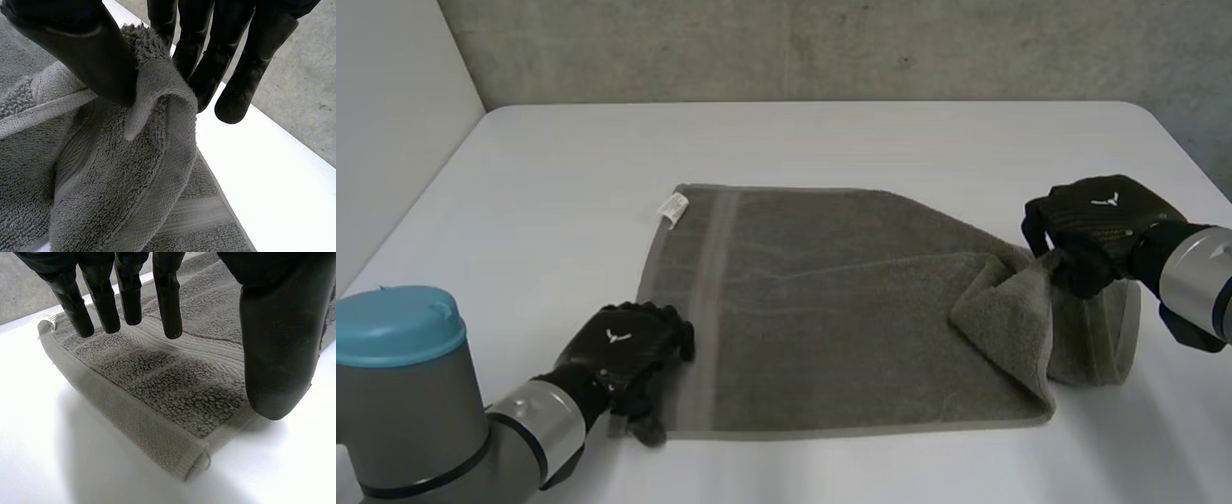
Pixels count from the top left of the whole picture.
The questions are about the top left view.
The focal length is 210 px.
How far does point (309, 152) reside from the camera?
0.545m

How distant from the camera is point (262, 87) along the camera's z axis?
59.5 centimetres

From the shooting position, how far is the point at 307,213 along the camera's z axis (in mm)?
385

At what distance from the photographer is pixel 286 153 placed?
504mm

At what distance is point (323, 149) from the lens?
1.799ft

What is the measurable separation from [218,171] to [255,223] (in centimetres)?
10.4

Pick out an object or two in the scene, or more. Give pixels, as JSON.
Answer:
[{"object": "towel", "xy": [120, 184]}]

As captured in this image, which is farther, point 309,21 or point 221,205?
point 309,21

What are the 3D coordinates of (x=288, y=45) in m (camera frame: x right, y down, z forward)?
(0.316, -0.203, 0.532)

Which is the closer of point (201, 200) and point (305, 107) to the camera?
point (201, 200)

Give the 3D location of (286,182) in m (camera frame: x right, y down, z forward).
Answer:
(0.254, 0.123, 0.433)

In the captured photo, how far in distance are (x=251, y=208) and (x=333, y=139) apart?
13.70 inches

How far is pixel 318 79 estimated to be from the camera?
1.686 feet

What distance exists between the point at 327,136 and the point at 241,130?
0.246m

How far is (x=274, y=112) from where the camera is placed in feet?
1.949

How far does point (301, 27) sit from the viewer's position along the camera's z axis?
0.506 metres

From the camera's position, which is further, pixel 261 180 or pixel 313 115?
pixel 313 115

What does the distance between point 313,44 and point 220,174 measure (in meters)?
0.405
